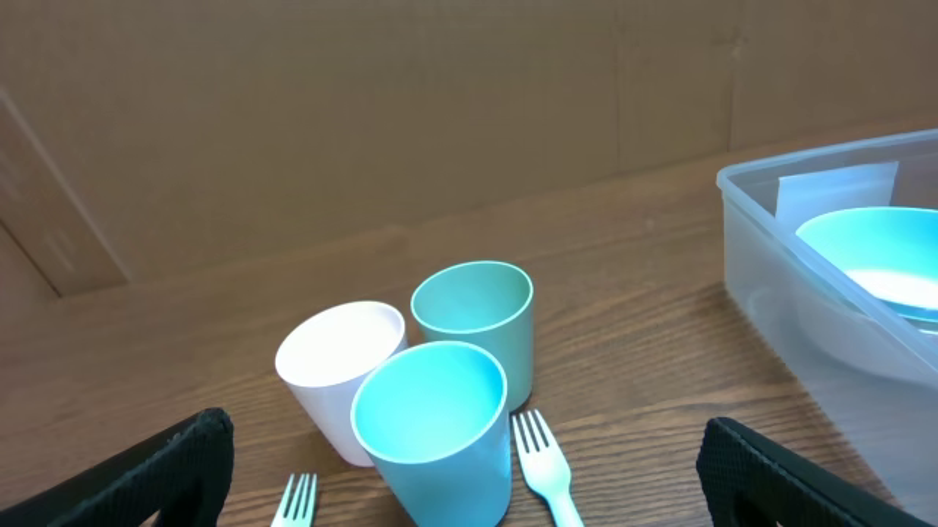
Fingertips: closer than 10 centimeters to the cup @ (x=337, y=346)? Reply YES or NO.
NO
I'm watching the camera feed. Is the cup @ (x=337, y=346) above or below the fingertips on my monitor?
above
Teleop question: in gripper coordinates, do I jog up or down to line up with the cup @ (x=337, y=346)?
down
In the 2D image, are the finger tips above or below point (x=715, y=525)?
above
